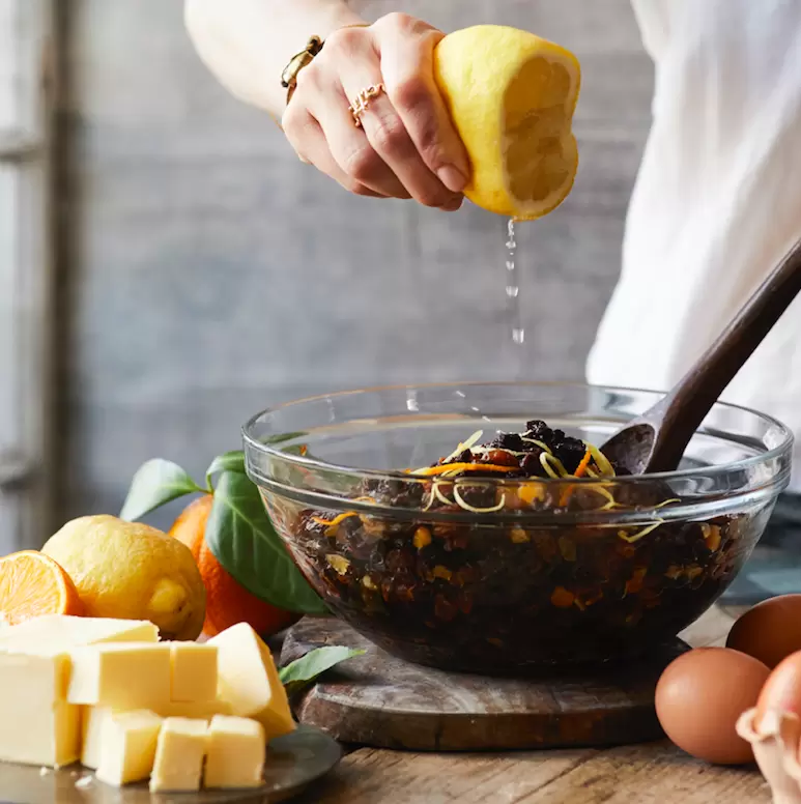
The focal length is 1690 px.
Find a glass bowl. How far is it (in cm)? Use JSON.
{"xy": [521, 545], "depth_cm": 67.9}
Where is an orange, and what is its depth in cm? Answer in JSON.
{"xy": [223, 581], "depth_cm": 80.3}
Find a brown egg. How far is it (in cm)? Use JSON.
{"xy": [709, 701], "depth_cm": 64.5}
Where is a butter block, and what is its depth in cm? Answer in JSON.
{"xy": [251, 680], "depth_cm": 64.3}
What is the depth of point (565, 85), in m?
0.78
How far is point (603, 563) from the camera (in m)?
0.68
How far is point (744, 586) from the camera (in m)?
0.90
